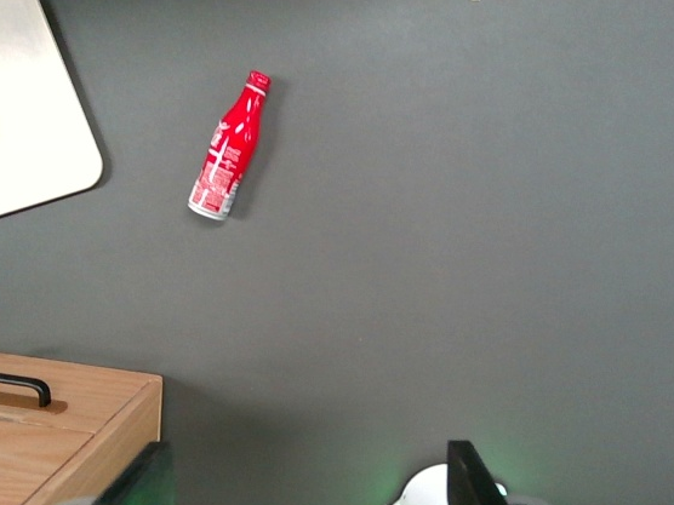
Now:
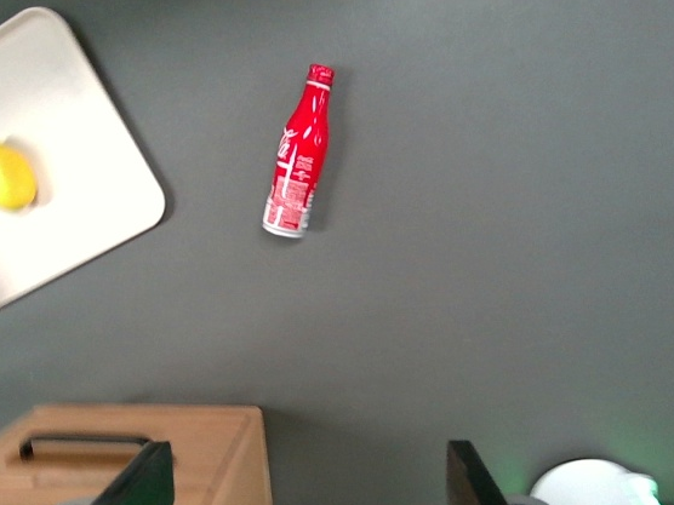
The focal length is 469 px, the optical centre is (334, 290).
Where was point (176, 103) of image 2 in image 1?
[127, 81]
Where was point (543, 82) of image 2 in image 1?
[449, 123]
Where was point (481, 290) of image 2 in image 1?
[378, 295]
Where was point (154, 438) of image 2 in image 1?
[50, 386]
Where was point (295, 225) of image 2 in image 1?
[216, 208]
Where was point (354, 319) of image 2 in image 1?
[261, 304]
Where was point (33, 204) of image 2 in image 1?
out of view
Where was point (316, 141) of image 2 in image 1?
[247, 137]
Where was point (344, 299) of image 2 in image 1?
[255, 285]
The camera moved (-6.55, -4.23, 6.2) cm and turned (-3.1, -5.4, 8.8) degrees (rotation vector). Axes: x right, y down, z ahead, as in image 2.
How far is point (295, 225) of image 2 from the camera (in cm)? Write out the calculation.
In image 1: (216, 208)
Lens distortion: small
Corrected for the turn = (216, 208) rotated by (3.1, 5.4, -8.8) degrees = (248, 199)
Parallax in x = 248 - 295 = -47 px
Pixels from centre = 248 - 334 = -86 px
Depth = (focal length * move right - pixels from centre * move ahead) / parallax = (469 * (-6.55) - (-86) * 6.2) / (-47) = (-3071.95 - (-533.2)) / (-47) = -2538.75 / (-47) = 54.0 cm
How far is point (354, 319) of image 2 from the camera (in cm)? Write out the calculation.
In image 1: (261, 304)
Lens distortion: small
Corrected for the turn = (261, 304) rotated by (3.1, 5.4, -8.8) degrees = (307, 286)
Parallax in x = 307 - 354 = -47 px
Pixels from centre = 307 - 334 = -27 px
Depth = (focal length * move right - pixels from centre * move ahead) / parallax = (469 * (-6.55) - (-27) * 6.2) / (-47) = (-3071.95 - (-167.4)) / (-47) = -2904.55 / (-47) = 61.8 cm
